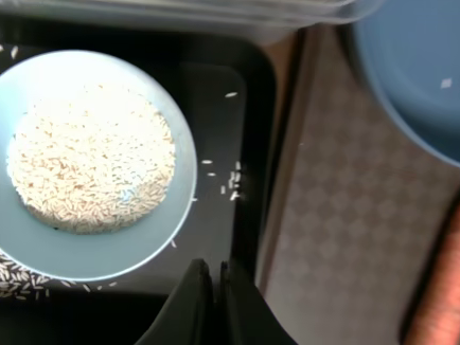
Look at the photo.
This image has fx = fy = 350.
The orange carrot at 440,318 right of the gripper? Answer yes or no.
yes
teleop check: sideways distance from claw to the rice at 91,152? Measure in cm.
7.5 centimeters to the left, approximately.
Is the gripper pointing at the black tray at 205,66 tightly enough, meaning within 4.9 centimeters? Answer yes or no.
yes
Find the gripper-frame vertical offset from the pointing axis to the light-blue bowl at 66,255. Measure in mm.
Move the gripper 67 millimeters down.
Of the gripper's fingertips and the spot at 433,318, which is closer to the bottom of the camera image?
The spot at 433,318 is nearer the bottom of the camera image than the gripper's fingertips.
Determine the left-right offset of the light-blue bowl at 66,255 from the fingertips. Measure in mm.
Just about 86 millimeters to the left.
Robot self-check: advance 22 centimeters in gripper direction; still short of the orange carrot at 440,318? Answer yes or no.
no
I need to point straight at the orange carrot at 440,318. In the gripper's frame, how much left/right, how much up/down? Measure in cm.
You'd move 15.7 centimeters to the right and 13.4 centimeters down.
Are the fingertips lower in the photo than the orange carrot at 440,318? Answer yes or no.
No.
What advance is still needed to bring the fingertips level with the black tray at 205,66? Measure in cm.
Estimated 15.6 centimeters.
